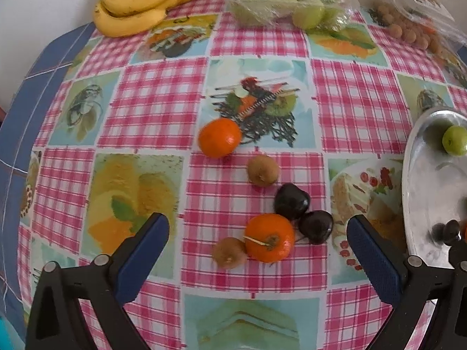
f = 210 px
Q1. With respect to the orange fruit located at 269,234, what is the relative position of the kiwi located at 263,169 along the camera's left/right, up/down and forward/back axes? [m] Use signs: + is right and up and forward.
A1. (-0.003, 0.042, 0.027)

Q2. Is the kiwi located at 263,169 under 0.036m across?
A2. yes

